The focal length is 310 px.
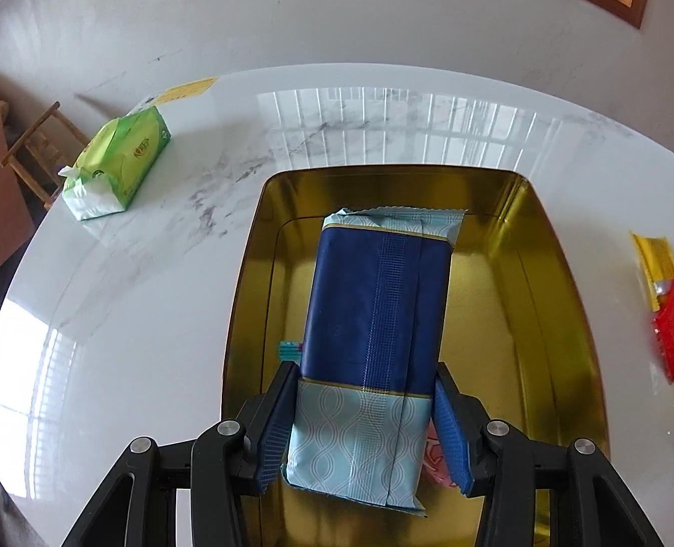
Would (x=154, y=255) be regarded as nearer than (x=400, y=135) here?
Yes

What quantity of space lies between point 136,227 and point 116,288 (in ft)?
0.22

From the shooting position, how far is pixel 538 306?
0.537ft

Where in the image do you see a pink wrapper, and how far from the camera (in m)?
[433, 455], 0.118 m

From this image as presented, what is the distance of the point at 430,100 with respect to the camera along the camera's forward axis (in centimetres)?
32.2

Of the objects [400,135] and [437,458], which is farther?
[400,135]

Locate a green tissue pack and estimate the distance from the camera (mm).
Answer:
(120, 164), 252 mm

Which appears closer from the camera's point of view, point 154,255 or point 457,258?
point 457,258

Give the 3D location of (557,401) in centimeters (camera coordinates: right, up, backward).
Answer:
(12.6, -7.3, -13.3)

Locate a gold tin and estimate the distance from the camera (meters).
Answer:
(551,269), 0.148 meters

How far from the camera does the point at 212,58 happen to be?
2.749 ft

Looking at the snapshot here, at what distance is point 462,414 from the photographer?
77 millimetres

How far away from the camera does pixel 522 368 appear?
0.516ft

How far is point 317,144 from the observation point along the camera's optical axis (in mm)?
283

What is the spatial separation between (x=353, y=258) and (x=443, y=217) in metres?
0.04

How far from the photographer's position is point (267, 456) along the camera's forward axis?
7.0 cm

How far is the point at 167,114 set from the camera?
38.3cm

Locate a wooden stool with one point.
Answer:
[42, 149]

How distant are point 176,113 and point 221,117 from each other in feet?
0.36

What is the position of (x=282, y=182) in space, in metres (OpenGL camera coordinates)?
(-0.035, 0.057, -0.187)

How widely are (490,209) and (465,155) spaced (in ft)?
0.29
